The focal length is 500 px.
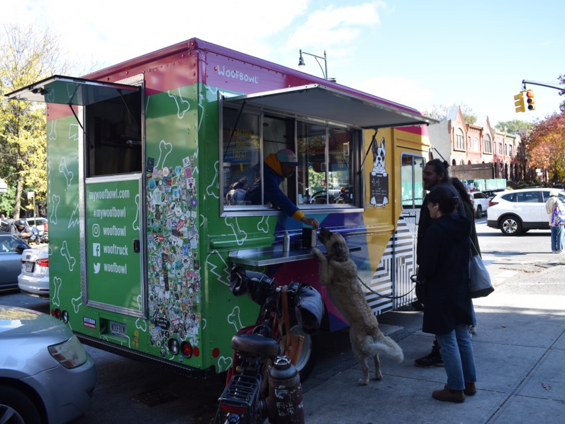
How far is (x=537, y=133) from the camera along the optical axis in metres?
50.2

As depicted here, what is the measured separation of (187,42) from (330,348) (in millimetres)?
3967

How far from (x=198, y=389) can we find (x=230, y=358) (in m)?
1.01

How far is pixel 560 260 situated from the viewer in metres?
12.6

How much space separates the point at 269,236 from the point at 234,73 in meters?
1.51

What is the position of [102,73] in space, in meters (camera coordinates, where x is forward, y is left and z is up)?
(4.88, 1.76, 1.35)

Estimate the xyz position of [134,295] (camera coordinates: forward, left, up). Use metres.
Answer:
(4.51, 1.34, -0.75)

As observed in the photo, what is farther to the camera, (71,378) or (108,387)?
(108,387)

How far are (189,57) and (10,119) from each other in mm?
22945

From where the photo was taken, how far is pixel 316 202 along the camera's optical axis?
18.3 feet

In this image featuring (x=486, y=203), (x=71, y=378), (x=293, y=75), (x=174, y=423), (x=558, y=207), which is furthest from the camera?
(x=486, y=203)

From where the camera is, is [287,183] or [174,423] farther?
[287,183]

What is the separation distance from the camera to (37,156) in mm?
23572

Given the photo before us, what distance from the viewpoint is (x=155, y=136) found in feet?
14.3

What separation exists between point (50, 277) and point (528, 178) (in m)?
75.4

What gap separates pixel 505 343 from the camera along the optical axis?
589 centimetres

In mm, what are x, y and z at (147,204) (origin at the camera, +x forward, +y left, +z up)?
(4383, 1188, 67)

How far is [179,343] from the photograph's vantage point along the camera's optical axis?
4.09 metres

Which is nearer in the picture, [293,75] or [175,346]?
[175,346]

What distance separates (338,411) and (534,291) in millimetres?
6441

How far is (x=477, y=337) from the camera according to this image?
20.4 feet

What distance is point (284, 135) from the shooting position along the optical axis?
16.9 feet

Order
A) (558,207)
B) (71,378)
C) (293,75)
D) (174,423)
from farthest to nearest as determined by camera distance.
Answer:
(558,207) > (293,75) > (174,423) > (71,378)
